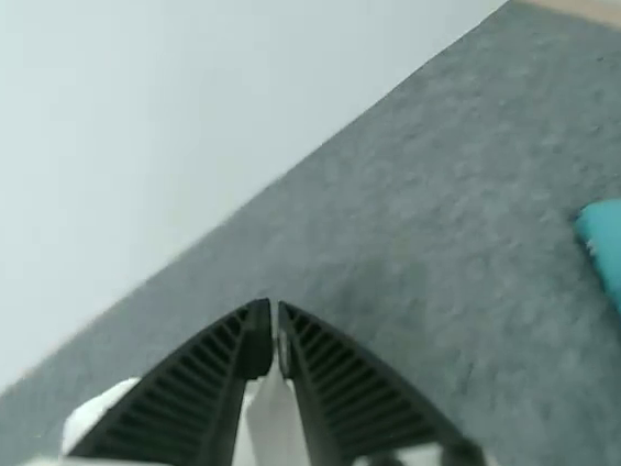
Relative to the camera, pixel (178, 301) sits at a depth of 0.450 m.
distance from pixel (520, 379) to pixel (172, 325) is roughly 0.281 m
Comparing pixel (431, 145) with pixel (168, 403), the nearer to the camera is pixel (168, 403).
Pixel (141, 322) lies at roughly 0.445 m from the camera.
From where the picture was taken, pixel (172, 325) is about 0.435 m away.
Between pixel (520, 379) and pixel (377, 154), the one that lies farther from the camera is pixel (377, 154).
